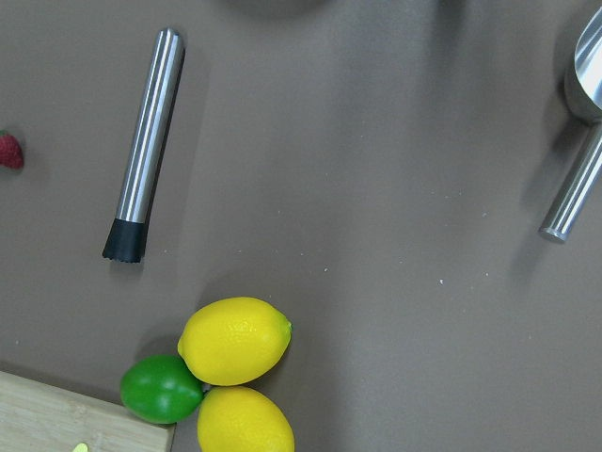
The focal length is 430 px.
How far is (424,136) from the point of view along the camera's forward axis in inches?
14.46

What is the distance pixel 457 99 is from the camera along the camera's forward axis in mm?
365

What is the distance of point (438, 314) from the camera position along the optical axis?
0.36m

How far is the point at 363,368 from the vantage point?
1.215 feet

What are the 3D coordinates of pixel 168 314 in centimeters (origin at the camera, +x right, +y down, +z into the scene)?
(-12.0, 8.1, 39.1)

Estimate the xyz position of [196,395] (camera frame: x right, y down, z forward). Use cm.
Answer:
(-8.5, 13.7, 35.0)

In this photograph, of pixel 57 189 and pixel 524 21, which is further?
pixel 57 189

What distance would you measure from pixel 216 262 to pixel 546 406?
300 millimetres

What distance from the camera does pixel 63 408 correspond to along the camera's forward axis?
15.14 inches

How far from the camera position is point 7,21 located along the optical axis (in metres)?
0.41

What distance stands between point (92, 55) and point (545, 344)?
1.544 feet

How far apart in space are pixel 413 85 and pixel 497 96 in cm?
6.9

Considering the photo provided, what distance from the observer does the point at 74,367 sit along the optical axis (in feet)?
1.31

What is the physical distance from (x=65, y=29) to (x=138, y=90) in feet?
0.31

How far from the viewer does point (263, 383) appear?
38.0 centimetres

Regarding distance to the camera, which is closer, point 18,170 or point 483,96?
point 483,96

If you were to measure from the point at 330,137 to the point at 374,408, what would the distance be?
234mm

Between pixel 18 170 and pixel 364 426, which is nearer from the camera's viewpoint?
pixel 364 426

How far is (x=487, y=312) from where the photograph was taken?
0.36 metres

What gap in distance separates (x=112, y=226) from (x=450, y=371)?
31.2 centimetres

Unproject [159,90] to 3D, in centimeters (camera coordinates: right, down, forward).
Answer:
(-12.3, -11.6, 37.6)
